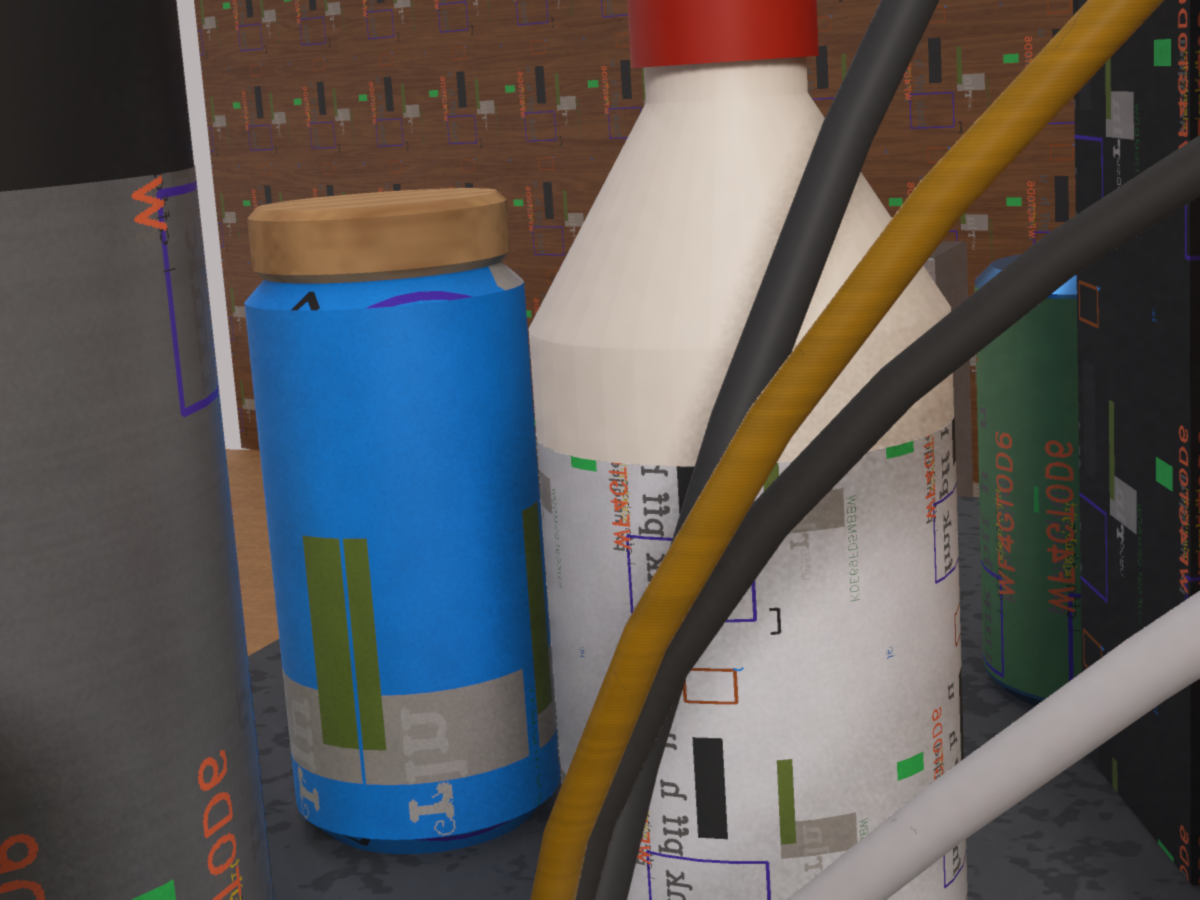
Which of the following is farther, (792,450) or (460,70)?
(460,70)

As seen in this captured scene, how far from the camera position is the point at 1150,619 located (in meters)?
0.377

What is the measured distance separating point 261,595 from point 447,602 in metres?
3.731

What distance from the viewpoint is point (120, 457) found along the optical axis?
0.232 meters

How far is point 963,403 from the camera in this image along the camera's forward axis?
356.5 cm

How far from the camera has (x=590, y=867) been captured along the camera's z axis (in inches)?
8.61

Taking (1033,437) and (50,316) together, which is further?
(1033,437)

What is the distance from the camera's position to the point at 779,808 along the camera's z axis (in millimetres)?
285

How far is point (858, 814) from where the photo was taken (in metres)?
0.288

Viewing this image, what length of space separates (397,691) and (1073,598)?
0.169m

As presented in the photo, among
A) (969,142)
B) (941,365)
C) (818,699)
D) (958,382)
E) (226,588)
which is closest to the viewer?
(969,142)

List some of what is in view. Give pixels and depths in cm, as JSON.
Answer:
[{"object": "jar", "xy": [403, 515], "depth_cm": 38.2}]

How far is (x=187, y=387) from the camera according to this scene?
245mm

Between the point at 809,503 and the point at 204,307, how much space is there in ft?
0.306

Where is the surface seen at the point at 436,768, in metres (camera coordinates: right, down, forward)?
(-0.035, 0.068, 0.394)

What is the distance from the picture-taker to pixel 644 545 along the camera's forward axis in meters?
0.281

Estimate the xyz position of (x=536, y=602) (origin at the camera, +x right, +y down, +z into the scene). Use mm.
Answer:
(-14, 34, 406)

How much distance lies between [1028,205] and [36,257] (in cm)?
367.4
